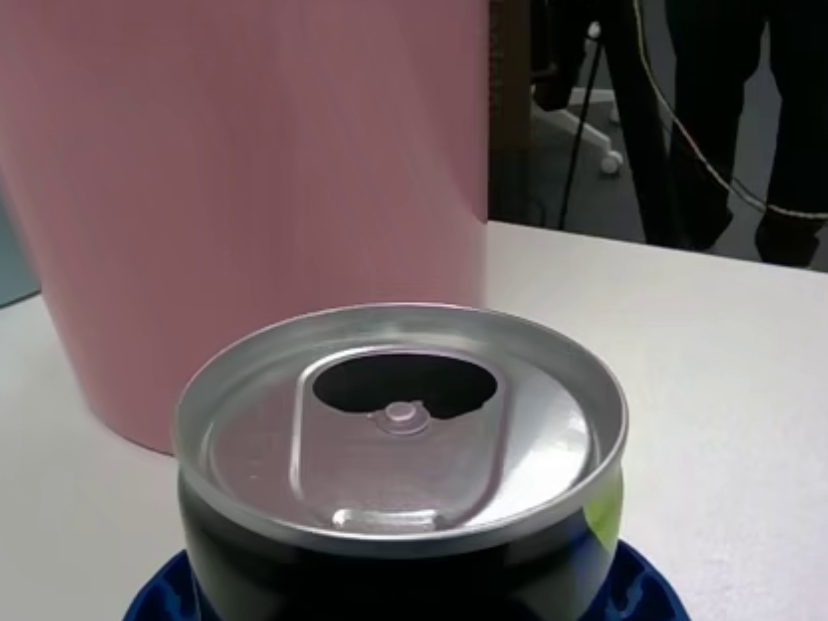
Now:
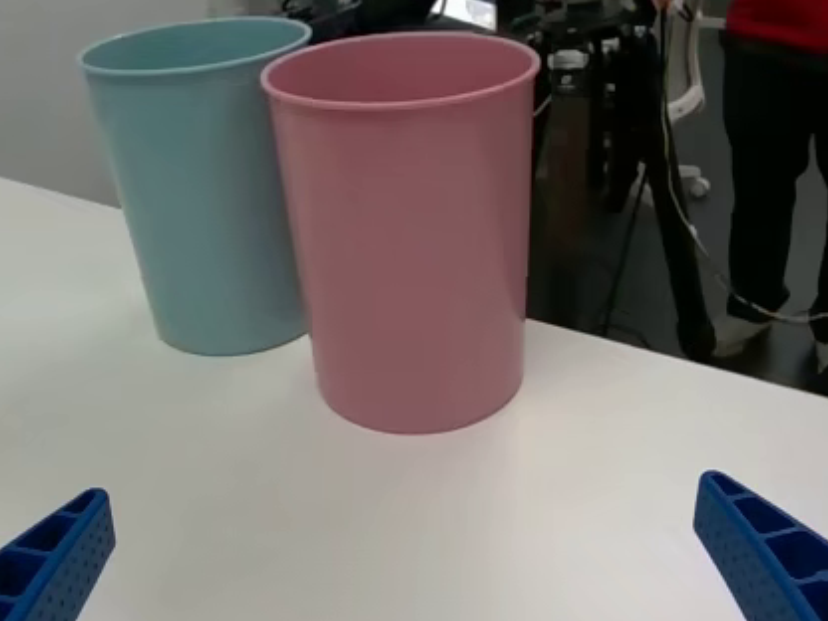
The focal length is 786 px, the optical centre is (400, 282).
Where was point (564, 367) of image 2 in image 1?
[562, 295]
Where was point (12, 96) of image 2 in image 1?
out of view
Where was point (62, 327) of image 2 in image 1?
out of view
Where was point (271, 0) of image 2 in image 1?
out of view
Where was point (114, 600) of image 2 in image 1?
out of view
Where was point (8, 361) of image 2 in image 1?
out of view
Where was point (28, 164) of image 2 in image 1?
out of view
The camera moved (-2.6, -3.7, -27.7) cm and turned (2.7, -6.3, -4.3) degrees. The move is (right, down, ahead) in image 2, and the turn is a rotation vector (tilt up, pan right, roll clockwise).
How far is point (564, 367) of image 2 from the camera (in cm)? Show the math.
Same point in image 1: (562, 295)
Lens distortion: small
Corrected for the turn = (562, 295) rotated by (-2.7, 6.3, 4.3) degrees = (652, 349)
Disparity in x = 652 - 564 = 88 px
Pixels from centre = 652 - 400 = 252 px
Depth = (focal length * move right - pixels from centre * move ahead) / disparity = (786 * (-2.6) - 252 * (-27.7)) / 88 = (-2043.6 - (-6980.4)) / 88 = 4936.8 / 88 = 56.1 cm
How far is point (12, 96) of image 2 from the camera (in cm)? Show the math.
Same point in image 1: out of view, so can't triangulate
Depth ~ 162.1 cm
